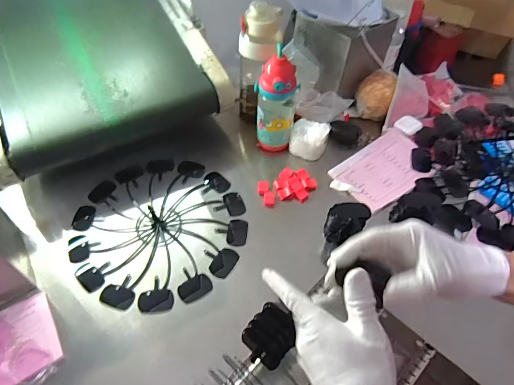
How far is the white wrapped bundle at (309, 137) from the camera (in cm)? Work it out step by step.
Endpoints: (314, 121), (304, 159)
Physical size ≈ 8.7 cm
Size in pixels = √((314 - 304)² + (159 - 121)²) = 39 px
Focal length ≈ 360 px
Depth = focal length · physical size / size in pixels = 360 · 8.7 / 39 = 80.3 cm
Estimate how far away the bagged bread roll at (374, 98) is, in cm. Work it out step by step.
Endpoints: (383, 69), (366, 119)
Physical size ≈ 12.1 cm
Size in pixels = √((383 - 366)² + (119 - 69)²) = 53 px
Depth = focal length · physical size / size in pixels = 360 · 12.1 / 53 = 82.2 cm
